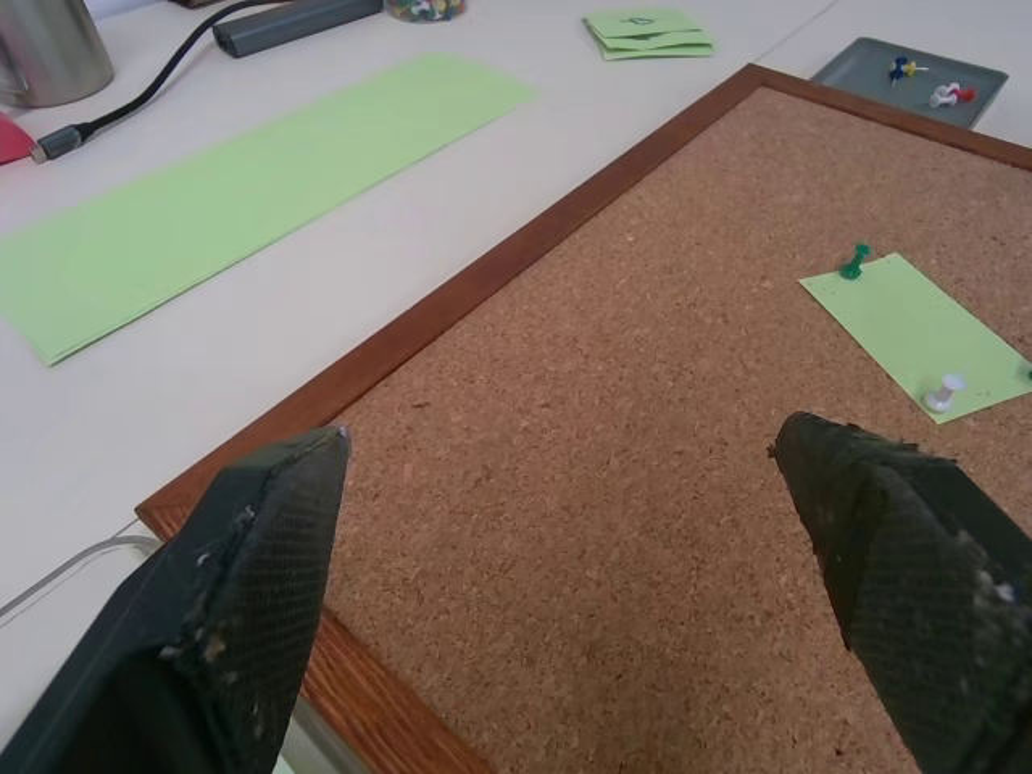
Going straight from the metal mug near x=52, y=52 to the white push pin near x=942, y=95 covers 19.8 in.
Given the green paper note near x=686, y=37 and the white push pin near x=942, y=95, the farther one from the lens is the green paper note.
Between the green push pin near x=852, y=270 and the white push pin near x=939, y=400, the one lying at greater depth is the green push pin.
